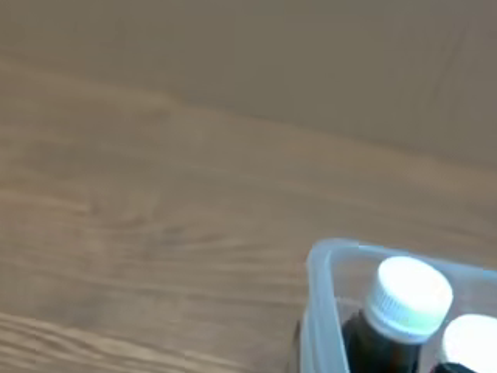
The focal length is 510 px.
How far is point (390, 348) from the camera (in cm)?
19.8
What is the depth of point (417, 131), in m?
0.59
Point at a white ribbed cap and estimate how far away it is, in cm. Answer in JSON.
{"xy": [410, 297], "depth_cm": 19.0}
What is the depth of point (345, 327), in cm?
21.9
